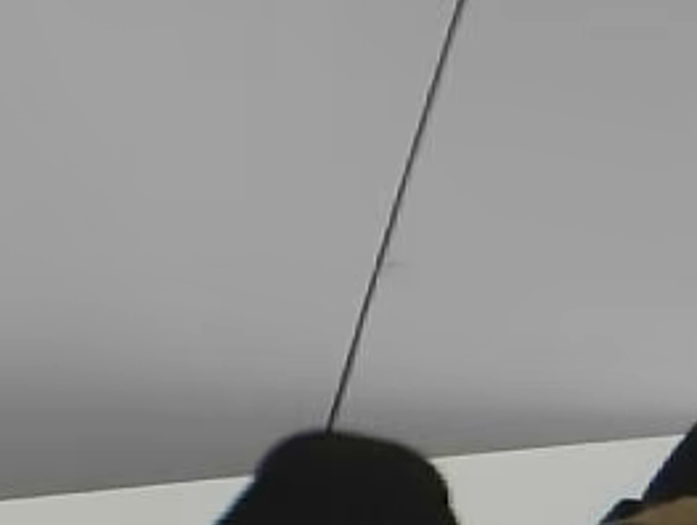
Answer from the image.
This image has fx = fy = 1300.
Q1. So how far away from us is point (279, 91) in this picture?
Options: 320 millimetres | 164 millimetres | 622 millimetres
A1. 622 millimetres

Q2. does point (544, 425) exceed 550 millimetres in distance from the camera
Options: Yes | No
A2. Yes

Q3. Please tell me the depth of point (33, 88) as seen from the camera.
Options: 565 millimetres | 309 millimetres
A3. 565 millimetres

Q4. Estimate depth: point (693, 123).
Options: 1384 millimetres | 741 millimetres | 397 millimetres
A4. 741 millimetres

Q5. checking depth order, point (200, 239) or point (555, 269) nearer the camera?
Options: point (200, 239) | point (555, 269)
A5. point (200, 239)

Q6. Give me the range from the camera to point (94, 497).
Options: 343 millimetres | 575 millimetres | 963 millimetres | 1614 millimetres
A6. 575 millimetres

